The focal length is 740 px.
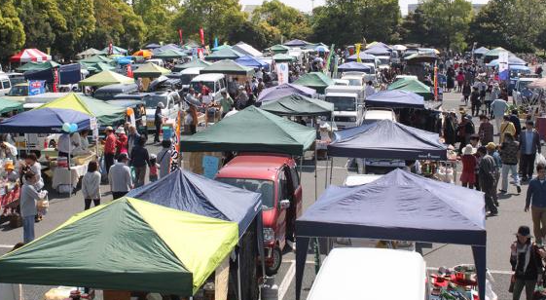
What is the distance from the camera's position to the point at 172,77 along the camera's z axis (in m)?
38.0

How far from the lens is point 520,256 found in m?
9.27

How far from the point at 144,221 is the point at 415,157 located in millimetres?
7481

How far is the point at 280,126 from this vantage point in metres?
15.1

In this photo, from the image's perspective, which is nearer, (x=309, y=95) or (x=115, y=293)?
(x=115, y=293)

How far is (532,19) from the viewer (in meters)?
77.0

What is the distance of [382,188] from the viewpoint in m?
9.78

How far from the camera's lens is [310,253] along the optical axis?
43.7ft

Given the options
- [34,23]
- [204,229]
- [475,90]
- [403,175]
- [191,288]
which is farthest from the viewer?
[34,23]

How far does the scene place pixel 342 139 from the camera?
14.8m

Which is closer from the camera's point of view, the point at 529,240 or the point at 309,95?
the point at 529,240

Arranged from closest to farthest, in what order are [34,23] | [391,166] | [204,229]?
1. [204,229]
2. [391,166]
3. [34,23]

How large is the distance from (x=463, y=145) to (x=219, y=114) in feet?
36.1

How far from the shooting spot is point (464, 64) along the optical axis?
53688 millimetres

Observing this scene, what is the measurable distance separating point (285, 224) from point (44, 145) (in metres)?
10.7

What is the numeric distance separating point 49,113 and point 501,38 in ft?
212

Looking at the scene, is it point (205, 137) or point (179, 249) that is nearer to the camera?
point (179, 249)

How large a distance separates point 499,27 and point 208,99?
5124cm

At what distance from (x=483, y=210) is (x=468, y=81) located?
30487 mm

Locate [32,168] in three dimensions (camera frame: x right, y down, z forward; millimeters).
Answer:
(-5065, 379, 15686)

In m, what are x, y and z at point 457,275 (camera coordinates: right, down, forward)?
(2.44, 1.65, 9.77)

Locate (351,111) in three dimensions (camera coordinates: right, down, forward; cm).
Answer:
(288, -140, 2701)

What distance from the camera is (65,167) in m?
18.1
